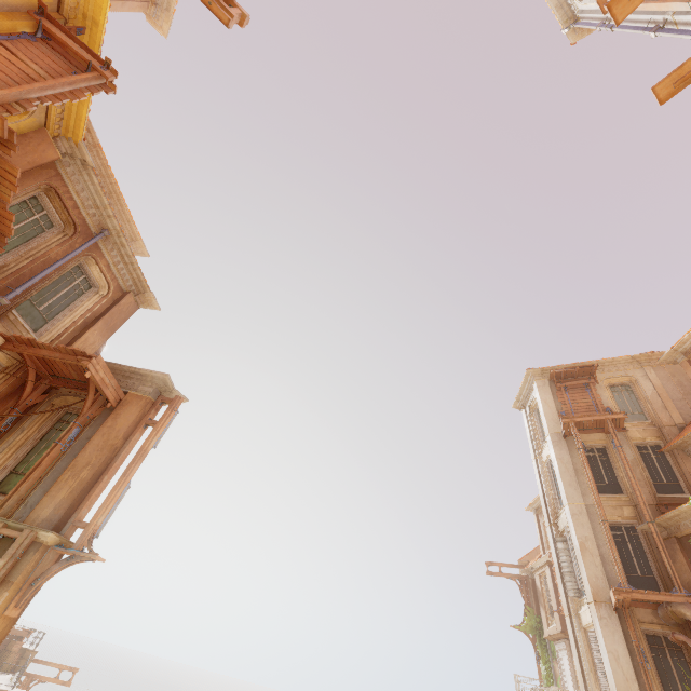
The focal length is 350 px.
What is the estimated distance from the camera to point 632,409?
1872 cm

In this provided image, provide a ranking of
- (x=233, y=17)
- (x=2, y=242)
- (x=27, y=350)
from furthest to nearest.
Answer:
(x=27, y=350) → (x=2, y=242) → (x=233, y=17)

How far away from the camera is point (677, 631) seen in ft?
41.0

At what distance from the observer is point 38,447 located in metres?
9.68

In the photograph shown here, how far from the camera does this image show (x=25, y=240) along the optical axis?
9867 millimetres

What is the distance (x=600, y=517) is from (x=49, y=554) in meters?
18.5

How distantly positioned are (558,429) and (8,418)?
75.9 feet

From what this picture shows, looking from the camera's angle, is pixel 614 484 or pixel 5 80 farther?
pixel 614 484

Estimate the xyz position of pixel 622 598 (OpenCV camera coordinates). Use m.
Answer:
(9.88, 9.03, 12.33)

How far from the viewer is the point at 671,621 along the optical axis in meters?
12.2

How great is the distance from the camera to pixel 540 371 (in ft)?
71.8

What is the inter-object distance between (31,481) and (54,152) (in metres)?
8.78

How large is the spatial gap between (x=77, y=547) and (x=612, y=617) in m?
18.0

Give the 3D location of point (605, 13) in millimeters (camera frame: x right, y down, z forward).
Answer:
(7938, -10150, 10562)

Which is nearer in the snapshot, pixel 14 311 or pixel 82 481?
pixel 82 481

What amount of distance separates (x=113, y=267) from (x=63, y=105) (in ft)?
16.1

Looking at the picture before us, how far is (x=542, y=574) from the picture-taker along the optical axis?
25625mm

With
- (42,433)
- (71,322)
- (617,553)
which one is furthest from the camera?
(617,553)

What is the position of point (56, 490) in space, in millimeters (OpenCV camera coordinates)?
(-6962, 3500, 8328)

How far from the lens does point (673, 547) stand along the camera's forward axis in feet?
43.1

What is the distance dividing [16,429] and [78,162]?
7.90 metres

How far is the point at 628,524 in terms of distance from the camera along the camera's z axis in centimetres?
1530

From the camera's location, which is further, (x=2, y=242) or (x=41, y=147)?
(x=41, y=147)
